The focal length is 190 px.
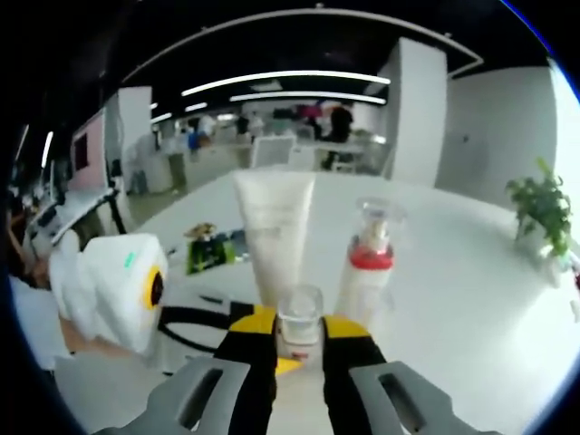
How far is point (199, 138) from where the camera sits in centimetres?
228.3

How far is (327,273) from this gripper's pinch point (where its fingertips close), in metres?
0.19

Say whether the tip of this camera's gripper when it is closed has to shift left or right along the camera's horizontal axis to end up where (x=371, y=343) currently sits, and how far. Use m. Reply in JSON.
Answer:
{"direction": "right", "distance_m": 0.022}

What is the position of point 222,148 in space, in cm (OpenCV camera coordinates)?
(-104.0, -103.6, 223.5)

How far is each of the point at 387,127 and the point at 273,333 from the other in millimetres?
3214

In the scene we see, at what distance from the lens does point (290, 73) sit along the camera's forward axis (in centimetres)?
303.3

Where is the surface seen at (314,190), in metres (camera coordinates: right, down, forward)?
(0.047, -0.128, 0.677)

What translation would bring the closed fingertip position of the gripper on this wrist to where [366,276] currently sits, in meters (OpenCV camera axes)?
(0.042, -0.014, 0.022)

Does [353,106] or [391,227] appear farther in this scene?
[353,106]

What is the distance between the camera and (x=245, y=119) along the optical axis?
3.11 m

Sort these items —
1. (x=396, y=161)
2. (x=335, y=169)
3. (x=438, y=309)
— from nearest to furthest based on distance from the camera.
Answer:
(x=438, y=309) < (x=335, y=169) < (x=396, y=161)

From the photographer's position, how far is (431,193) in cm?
76.8

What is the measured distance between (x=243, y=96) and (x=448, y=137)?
406.7 centimetres

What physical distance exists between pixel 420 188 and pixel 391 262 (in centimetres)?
88.6

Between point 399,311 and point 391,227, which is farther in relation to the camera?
point 399,311

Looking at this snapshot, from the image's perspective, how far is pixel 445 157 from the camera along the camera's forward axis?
8.135 feet

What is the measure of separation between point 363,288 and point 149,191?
3986 mm

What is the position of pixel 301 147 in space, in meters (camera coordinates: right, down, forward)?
(-0.003, -0.931, 2.122)

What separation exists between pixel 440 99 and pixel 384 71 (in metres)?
1.94

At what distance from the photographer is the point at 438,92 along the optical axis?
1.64 metres

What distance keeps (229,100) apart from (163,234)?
4.21m

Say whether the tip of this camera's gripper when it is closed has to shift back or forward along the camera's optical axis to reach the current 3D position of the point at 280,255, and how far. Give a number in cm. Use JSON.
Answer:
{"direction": "forward", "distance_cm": 3.3}

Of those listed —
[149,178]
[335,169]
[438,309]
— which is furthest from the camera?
[149,178]

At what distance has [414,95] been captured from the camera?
5.841 ft

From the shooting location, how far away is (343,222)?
473 millimetres

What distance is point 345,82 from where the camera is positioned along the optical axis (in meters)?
3.12

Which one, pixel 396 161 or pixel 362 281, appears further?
pixel 396 161
